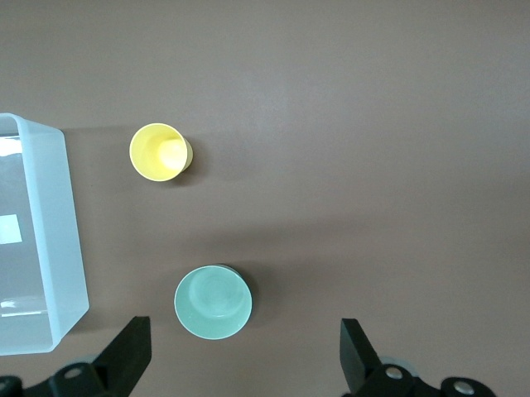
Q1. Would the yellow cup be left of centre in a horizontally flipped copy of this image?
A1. No

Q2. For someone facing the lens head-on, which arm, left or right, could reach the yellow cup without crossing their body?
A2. Right

